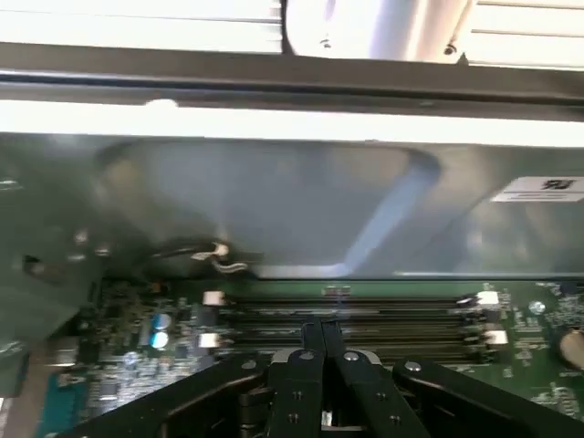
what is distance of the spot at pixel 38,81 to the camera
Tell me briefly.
Looks like 65 mm.
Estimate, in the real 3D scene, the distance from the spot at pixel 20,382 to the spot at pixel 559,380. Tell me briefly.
Close to 266 mm.
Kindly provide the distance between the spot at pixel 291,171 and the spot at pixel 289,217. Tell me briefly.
Estimated: 35 mm.
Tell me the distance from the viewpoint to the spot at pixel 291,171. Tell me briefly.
Its depth is about 104 mm.
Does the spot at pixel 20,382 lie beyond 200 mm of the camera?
No
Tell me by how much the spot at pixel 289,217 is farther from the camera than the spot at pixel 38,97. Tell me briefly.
The spot at pixel 289,217 sits 73 mm further back.
